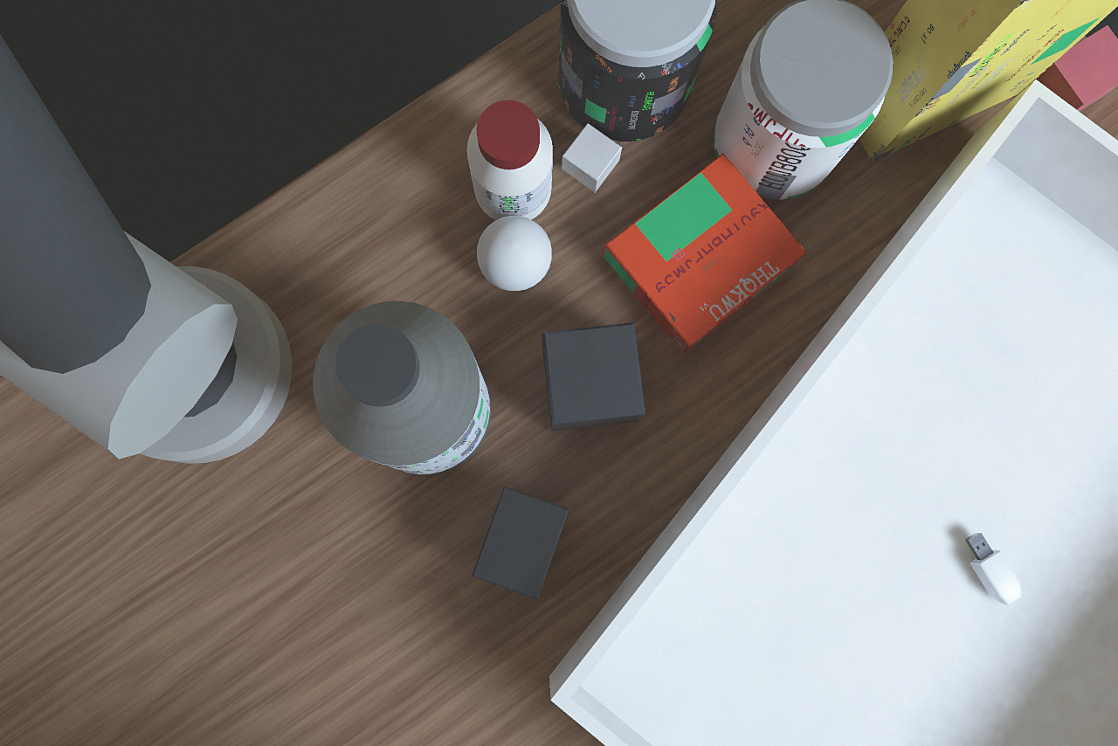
### Is the cube at [591, 157] more remote from the camera than the jar at [803, 95]? True or false?
true

### How far is the block at [520, 542] from me, looking through this camera?
52.1 cm

### How far is the bottle at [510, 161] from where the picture was taken?
50.6 cm

